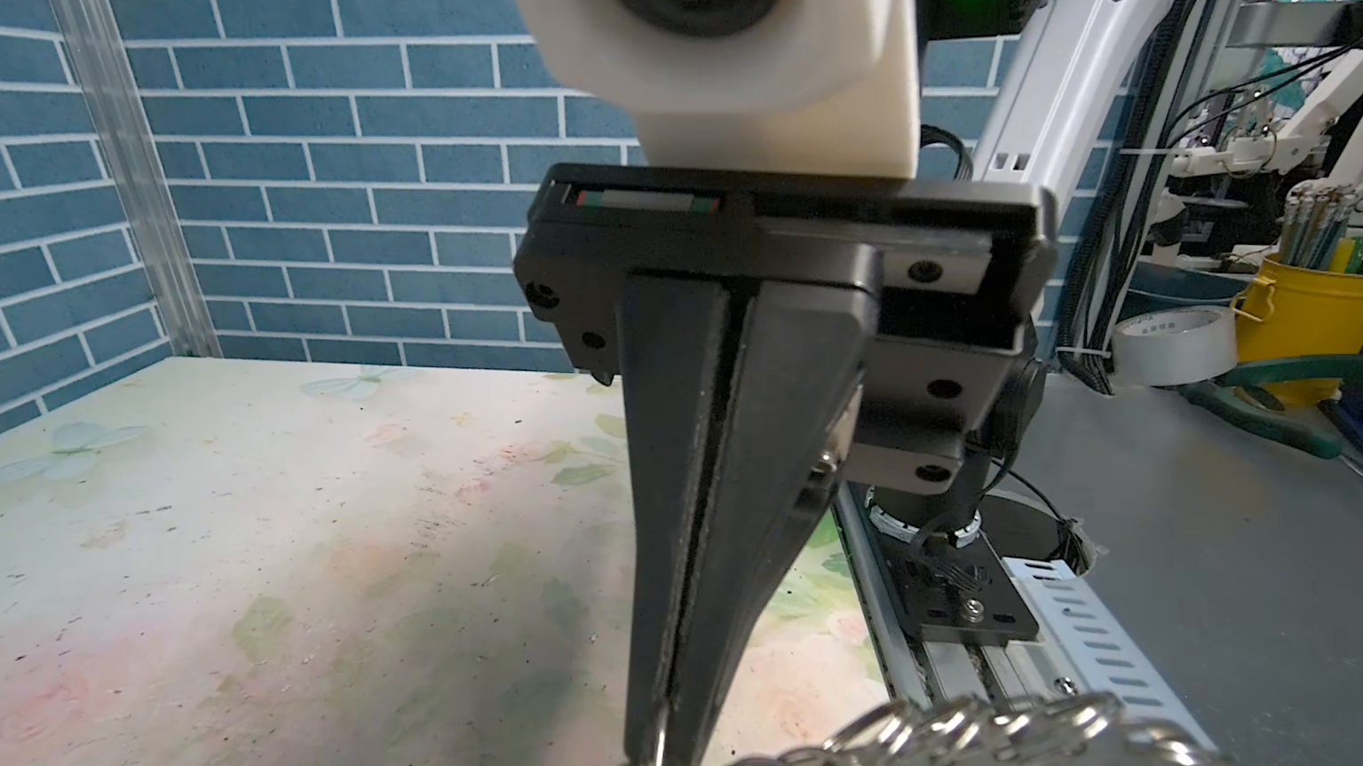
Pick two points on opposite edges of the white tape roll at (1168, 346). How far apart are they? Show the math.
True size ≈ 7.7 cm
Edges: (1170, 311), (1179, 384)
Size in the image = √((1179 - 1170)² + (384 - 311)²) = 74 px
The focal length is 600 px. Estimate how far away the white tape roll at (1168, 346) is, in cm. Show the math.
Depth = focal length · true size / size in the image = 600 · 7.7 / 74 = 62.4 cm
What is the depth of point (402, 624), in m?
0.33
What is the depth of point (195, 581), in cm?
36.2
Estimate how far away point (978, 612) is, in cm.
32.4
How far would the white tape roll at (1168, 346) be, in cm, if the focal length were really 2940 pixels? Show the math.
Depth = focal length · true size / size in the image = 2940 · 7.7 / 74 = 305.9 cm
